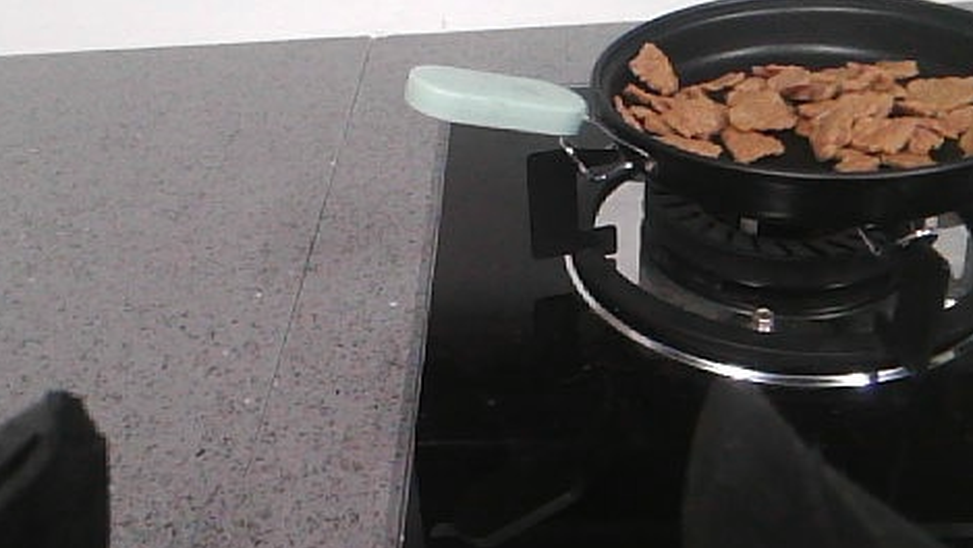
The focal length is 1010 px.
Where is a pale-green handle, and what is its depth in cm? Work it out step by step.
Pixel: (459, 96)
Edge pixels: (405, 88), (586, 114)
Apparent size = √((586 − 405)² + (114 − 88)²) = 183 px
Real size ≈ 6.3 cm
Depth = focal length × real size / apparent size = 1010 × 6.3 / 183 = 34.8 cm
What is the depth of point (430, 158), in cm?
54.4
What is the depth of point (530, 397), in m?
0.379
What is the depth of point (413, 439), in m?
0.367
